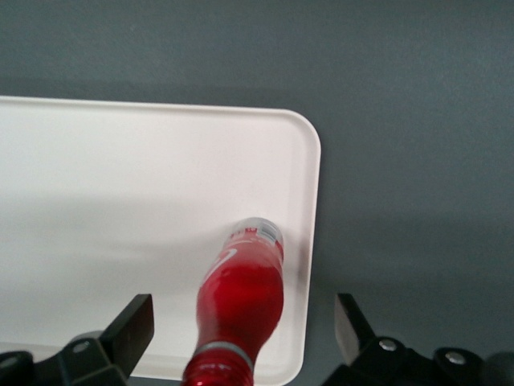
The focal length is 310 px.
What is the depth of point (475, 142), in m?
0.27
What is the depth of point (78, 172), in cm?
29.0
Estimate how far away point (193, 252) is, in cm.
29.8
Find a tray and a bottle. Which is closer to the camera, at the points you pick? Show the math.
Tray: at (124, 196), depth ≈ 29.2 cm
Bottle: at (239, 301), depth ≈ 15.4 cm
Comparison: 15.4 < 29.2
Answer: bottle
